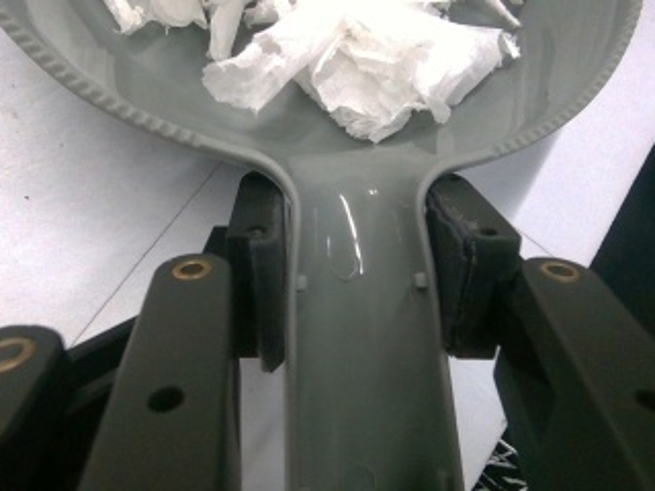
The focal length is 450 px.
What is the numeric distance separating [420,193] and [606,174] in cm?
8.4

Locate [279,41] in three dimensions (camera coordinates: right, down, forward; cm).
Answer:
(-1.2, -5.0, 10.9)

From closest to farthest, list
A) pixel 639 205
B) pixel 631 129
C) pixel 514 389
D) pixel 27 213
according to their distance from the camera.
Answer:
pixel 514 389
pixel 27 213
pixel 631 129
pixel 639 205

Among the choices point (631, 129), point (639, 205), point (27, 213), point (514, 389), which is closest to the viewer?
point (514, 389)

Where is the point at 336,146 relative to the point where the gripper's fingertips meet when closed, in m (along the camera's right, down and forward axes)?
(-0.001, -0.021, 0.008)

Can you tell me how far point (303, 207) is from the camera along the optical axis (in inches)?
3.91

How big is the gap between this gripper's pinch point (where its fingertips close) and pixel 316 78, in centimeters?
3.8

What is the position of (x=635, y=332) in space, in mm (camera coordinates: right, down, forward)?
(44, 13, 64)

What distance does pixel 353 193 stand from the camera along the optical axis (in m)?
0.100

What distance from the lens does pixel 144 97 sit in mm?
107

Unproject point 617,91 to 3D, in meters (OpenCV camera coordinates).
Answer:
(0.098, -0.052, 0.150)

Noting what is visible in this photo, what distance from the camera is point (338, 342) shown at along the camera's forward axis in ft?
0.287

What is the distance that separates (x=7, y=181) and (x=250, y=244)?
75mm

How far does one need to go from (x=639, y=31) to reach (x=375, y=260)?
142mm

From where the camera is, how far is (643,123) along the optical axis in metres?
0.150

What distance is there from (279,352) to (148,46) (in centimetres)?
8.5

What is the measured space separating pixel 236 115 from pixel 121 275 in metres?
0.050

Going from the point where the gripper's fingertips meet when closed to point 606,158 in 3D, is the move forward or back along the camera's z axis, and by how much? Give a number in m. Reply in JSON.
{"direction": "forward", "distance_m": 0.037}

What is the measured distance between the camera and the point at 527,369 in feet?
0.238

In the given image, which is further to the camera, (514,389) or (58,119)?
(58,119)

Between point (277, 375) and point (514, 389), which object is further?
point (277, 375)

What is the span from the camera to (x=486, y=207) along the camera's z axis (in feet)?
0.294

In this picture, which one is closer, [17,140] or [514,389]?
[514,389]

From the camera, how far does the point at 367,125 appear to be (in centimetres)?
11.5

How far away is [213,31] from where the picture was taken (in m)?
0.112

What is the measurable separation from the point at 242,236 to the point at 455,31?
3.24 inches

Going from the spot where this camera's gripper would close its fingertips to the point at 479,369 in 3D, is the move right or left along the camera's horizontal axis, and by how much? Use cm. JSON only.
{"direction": "right", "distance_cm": 3.9}
